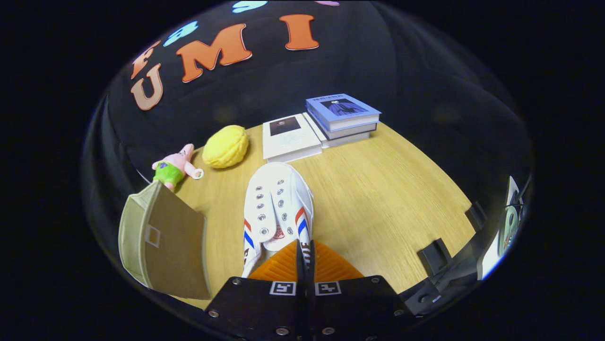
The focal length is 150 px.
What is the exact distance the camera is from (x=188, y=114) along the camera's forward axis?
0.553 m

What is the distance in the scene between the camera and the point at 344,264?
0.093m

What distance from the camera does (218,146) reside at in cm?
39.2

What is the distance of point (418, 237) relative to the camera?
0.209 meters

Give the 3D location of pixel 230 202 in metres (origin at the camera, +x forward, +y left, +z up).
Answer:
(0.349, 0.190, -0.073)

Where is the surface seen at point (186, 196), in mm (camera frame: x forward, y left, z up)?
(386, 387, -72)

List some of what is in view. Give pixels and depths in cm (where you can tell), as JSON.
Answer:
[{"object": "pink star plush toy", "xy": [174, 166], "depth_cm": 39.7}, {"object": "beige storage box", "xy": [162, 241]}, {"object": "yellow round plush", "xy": [226, 147], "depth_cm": 39.7}, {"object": "wooden table", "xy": [378, 203], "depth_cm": 28.5}, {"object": "white canvas shoe", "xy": [276, 199]}, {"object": "white book", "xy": [289, 137], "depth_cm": 45.6}]

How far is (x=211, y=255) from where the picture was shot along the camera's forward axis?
0.791 ft

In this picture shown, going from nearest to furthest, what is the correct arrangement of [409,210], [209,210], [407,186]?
[409,210], [407,186], [209,210]

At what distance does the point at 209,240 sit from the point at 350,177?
367 mm

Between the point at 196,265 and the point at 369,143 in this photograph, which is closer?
the point at 196,265

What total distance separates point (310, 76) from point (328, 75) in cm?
8.9

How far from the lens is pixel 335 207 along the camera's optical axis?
0.299 meters

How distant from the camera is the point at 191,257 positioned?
19.8cm

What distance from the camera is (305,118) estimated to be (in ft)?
1.808

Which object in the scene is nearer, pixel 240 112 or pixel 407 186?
pixel 407 186

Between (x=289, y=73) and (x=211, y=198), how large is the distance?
653mm

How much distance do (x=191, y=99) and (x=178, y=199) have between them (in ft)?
2.057
